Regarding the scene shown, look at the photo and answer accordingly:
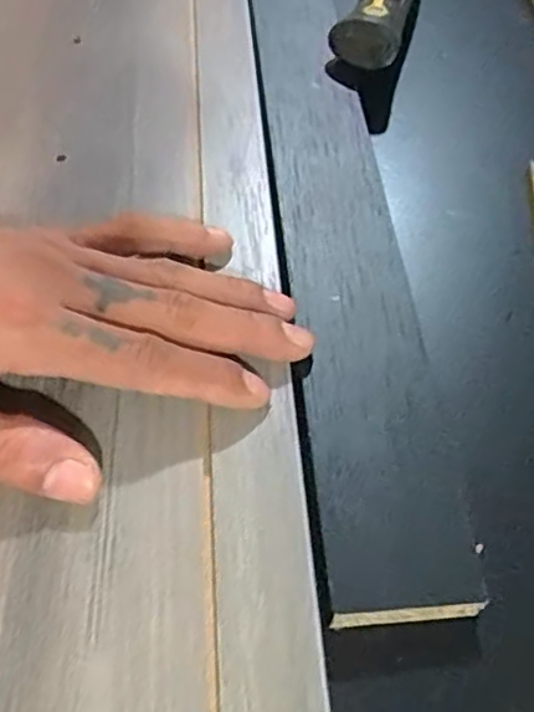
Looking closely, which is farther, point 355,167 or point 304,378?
point 355,167

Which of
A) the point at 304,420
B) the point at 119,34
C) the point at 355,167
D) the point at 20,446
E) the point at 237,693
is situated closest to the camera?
the point at 237,693

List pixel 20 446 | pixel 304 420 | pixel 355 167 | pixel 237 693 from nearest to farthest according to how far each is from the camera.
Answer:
pixel 237 693 < pixel 20 446 < pixel 304 420 < pixel 355 167

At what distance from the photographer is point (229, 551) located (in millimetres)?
232

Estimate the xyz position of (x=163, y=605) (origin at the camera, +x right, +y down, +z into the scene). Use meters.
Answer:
(-0.032, 0.077, 0.223)

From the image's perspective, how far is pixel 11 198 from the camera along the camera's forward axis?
1.037ft

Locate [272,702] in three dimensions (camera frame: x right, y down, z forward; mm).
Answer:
(2, 99, 209)

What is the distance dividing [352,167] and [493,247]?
77 mm

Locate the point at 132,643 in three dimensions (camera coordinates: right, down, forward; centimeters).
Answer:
(-4.0, 8.5, 21.7)

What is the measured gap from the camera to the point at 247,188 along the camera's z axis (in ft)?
1.048

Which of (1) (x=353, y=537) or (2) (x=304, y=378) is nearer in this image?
(1) (x=353, y=537)

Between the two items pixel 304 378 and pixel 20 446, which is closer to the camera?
pixel 20 446

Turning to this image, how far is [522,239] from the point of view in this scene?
32.3cm

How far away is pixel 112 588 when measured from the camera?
0.743ft

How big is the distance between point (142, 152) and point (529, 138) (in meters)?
0.200

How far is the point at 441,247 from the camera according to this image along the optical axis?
319mm

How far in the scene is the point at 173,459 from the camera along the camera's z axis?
0.250 metres

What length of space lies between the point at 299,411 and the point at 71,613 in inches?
3.95

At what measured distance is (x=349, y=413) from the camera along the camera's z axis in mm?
262

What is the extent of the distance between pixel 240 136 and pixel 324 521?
0.194m

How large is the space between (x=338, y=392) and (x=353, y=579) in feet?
0.226

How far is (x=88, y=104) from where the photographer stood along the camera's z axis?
0.357m

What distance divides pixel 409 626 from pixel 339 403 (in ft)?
0.257
